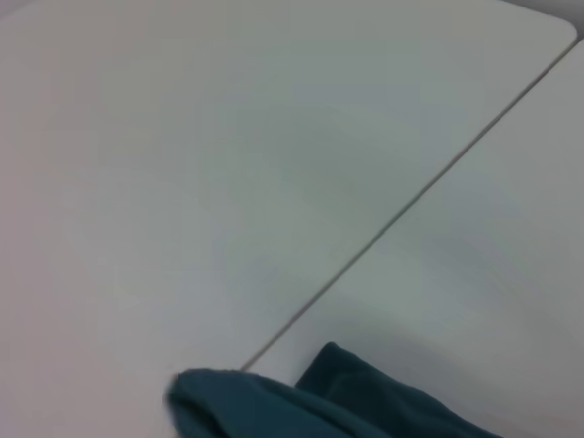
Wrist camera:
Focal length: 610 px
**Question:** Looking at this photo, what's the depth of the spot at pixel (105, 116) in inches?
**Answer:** 23.2 in

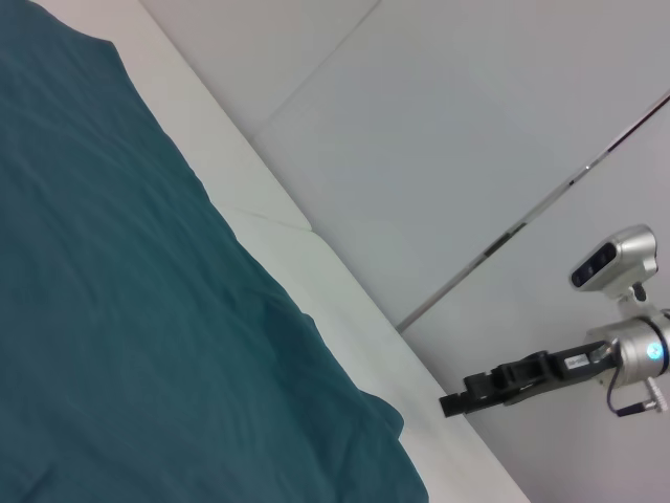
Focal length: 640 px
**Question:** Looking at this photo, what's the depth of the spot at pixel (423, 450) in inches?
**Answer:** 25.3 in

